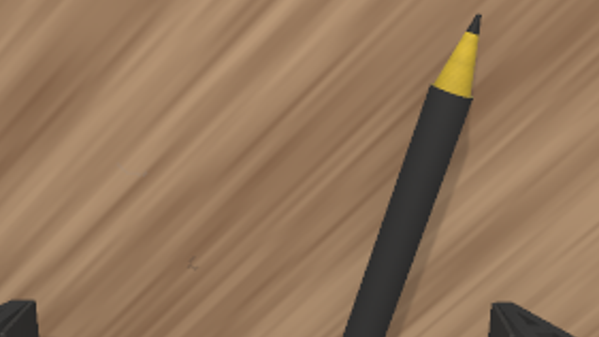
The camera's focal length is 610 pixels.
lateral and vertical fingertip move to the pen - right: 0.028 metres; up: 0.018 metres
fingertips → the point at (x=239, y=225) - 0.022 metres
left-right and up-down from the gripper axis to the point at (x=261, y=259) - left: 0.001 metres; up: 0.013 metres
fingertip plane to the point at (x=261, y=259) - 0.005 metres
